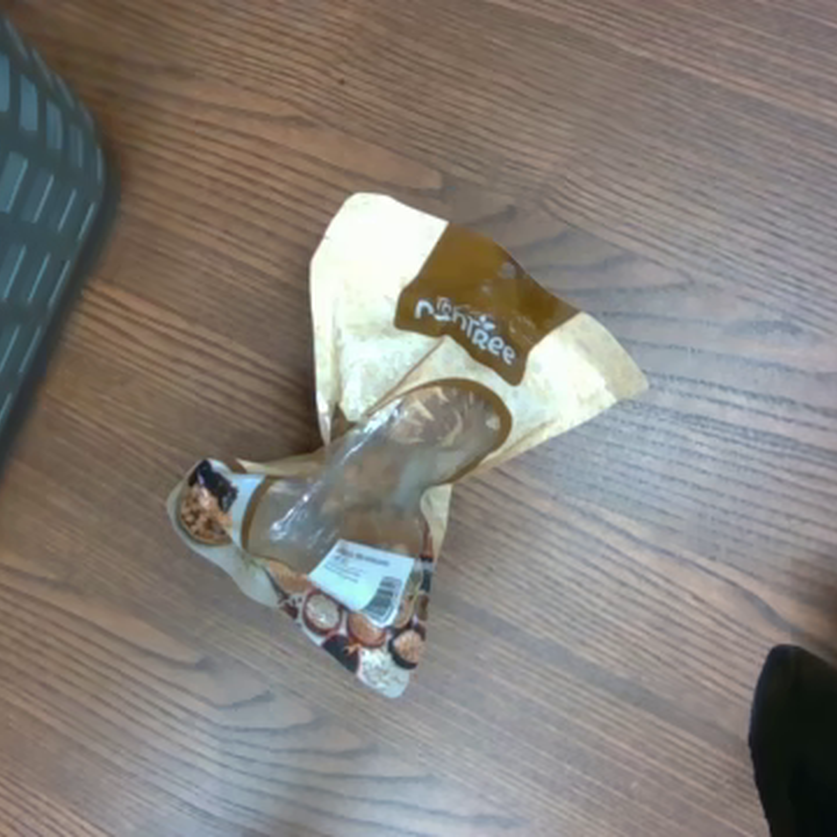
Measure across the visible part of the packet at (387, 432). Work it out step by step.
Physical size ≈ 19.3 cm
Edge pixels: (257, 599), (518, 265)
Size in the image = √((518 − 257)² + (599 − 265)²) = 424 px
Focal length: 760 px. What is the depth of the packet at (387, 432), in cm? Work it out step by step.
Depth = focal length × physical size / size in the image = 760 × 19.3 / 424 = 34.6 cm
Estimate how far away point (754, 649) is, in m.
0.366
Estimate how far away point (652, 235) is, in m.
0.369
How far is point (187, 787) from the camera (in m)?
0.416
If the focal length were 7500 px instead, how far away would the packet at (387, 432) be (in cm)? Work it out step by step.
Depth = focal length × physical size / size in the image = 7500 × 19.3 / 424 = 341.4 cm
